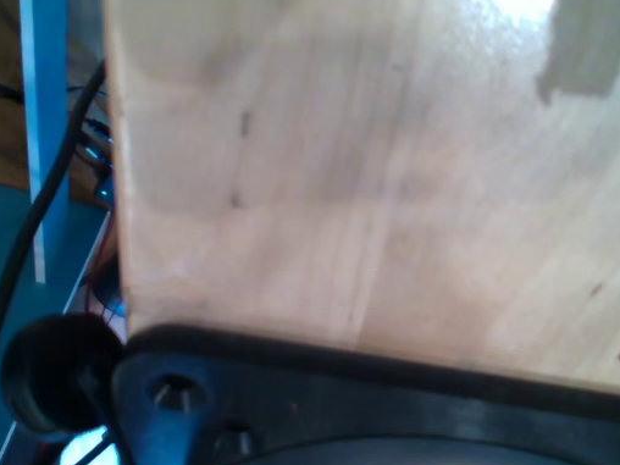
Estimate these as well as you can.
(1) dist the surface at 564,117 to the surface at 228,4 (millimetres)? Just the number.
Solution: 46
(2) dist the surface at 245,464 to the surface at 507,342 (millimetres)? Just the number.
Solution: 56
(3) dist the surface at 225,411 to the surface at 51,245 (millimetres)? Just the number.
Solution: 961
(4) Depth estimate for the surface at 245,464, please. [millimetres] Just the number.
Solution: 145
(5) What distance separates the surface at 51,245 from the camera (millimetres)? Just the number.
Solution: 1035
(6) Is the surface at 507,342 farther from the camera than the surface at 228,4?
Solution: yes
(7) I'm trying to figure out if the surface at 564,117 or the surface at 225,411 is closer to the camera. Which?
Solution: surface at 564,117
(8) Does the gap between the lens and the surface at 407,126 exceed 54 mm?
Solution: yes
